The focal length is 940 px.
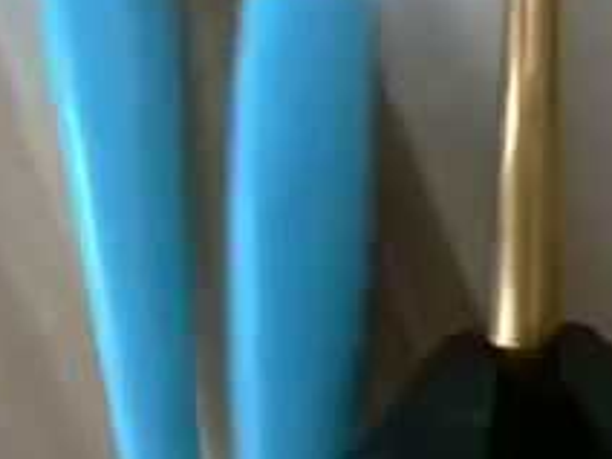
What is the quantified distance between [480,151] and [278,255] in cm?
2.5

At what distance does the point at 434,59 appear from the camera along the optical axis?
10.0 centimetres

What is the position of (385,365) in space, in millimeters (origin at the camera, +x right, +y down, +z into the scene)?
(9, 15, 104)

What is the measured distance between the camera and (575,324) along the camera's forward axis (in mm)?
99

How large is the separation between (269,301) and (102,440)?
0.107 ft

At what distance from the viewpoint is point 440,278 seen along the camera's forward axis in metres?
0.102

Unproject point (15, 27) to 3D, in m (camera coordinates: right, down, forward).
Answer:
(-0.032, -0.023, 0.110)

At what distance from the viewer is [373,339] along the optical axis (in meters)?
0.104

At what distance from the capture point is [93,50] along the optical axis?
3.86 inches

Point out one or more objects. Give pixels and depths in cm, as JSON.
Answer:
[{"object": "gold handle", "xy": [518, 310], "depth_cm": 9.6}]

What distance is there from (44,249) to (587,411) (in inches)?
2.51

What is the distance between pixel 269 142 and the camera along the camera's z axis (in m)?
0.091

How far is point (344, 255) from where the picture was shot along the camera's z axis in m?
0.093

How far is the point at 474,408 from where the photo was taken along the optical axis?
8.2cm
